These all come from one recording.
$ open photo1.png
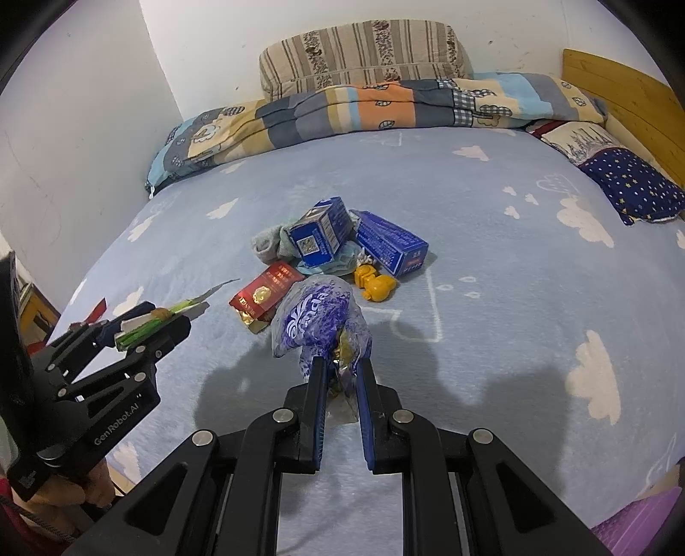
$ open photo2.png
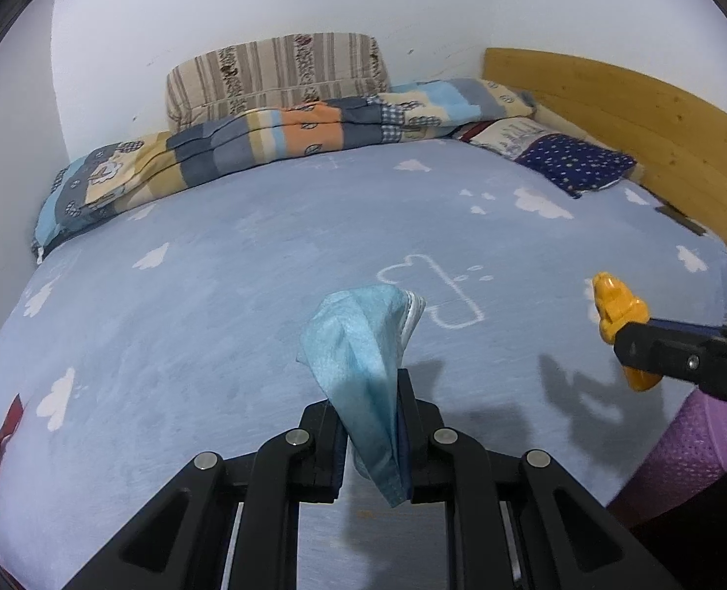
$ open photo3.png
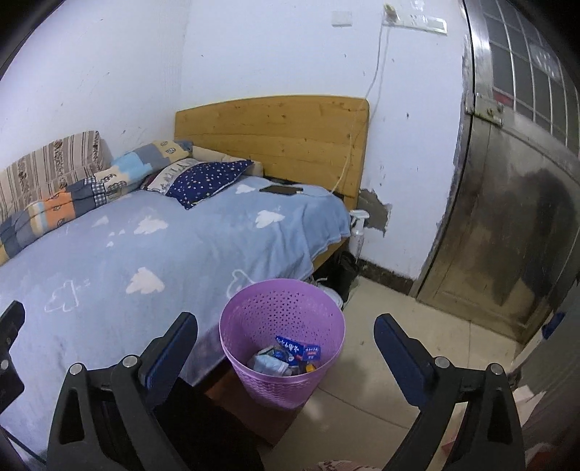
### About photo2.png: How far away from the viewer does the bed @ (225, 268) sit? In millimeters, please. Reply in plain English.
The camera is separated from the bed @ (225, 268) by 377 millimeters.

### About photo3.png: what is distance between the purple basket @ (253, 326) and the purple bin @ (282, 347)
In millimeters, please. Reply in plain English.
The actual distance between the purple basket @ (253, 326) and the purple bin @ (282, 347) is close to 88 millimeters.

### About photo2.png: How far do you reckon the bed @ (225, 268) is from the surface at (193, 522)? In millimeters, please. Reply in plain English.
Going straight from the bed @ (225, 268) to the surface at (193, 522) covers 375 millimeters.

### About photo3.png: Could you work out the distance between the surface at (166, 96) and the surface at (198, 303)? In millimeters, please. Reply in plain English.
distance from the surface at (166, 96) to the surface at (198, 303) is roughly 1522 millimeters

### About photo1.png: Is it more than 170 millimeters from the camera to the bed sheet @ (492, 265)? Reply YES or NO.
YES.

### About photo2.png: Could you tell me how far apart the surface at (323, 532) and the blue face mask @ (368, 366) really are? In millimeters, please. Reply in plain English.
The direct distance between the surface at (323, 532) and the blue face mask @ (368, 366) works out to 145 millimeters.

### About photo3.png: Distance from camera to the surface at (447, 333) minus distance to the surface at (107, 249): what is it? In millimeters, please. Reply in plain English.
Seen from the camera, the surface at (447, 333) lies further off than the surface at (107, 249) by about 198 millimeters.

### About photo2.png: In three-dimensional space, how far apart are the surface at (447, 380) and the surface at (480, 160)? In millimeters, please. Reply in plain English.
The direct distance between the surface at (447, 380) and the surface at (480, 160) works out to 681 millimeters.

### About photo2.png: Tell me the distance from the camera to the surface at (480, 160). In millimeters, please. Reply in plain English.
The distance between the lens and the surface at (480, 160) is 707 millimeters.

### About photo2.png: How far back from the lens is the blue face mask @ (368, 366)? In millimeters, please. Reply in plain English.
The blue face mask @ (368, 366) has a depth from the camera of 97 millimeters.

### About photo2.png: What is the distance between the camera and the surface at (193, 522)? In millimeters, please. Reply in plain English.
From the lens, the surface at (193, 522) is about 43 millimeters away.

